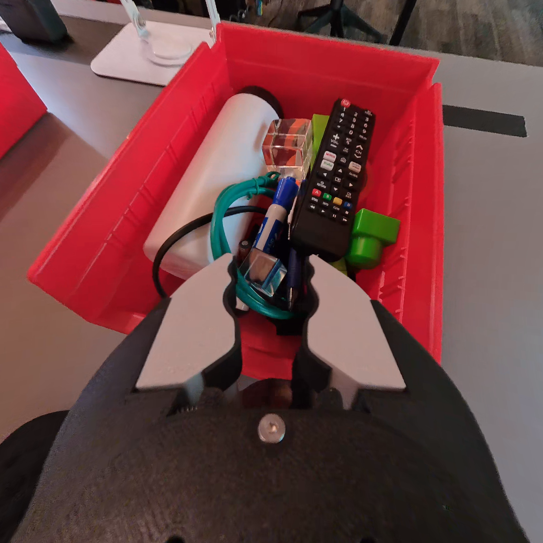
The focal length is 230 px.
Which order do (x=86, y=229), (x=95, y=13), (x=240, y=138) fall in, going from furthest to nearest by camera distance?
(x=95, y=13)
(x=240, y=138)
(x=86, y=229)

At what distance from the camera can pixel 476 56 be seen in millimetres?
1626

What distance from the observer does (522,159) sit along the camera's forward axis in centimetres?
29.7

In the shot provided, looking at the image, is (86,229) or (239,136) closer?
(86,229)

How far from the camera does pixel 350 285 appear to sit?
0.101 meters

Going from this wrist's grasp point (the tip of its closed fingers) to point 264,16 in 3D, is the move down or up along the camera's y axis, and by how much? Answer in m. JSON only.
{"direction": "up", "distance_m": 2.023}

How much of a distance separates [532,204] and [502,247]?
0.081m

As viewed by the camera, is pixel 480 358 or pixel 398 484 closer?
pixel 398 484

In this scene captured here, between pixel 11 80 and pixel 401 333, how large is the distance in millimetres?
475

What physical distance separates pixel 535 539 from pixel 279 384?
20.1 cm

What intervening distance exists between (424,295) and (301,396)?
108 millimetres

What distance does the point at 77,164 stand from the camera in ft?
0.939

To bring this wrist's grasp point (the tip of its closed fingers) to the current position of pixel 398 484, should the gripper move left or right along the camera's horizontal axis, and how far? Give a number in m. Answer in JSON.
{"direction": "right", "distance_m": 0.024}

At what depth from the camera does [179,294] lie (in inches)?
3.69

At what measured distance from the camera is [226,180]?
0.188 metres

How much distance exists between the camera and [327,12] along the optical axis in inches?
58.87

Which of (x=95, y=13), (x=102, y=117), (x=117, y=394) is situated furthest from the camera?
(x=95, y=13)

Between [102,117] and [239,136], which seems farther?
[102,117]

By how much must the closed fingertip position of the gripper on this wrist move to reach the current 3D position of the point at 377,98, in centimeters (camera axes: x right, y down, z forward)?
(11.0, -17.1, 9.2)

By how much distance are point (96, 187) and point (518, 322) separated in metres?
0.366

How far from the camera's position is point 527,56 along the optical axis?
1.627 m

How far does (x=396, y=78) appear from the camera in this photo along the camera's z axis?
219 mm

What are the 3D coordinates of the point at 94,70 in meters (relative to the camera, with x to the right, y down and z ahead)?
(-0.275, -0.311, 0.353)

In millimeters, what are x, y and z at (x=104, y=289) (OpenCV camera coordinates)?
(-119, 13, 163)

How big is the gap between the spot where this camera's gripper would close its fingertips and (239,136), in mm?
132

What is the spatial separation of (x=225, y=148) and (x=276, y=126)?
54mm

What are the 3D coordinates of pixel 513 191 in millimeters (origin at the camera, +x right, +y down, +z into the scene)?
(294, -97, 277)
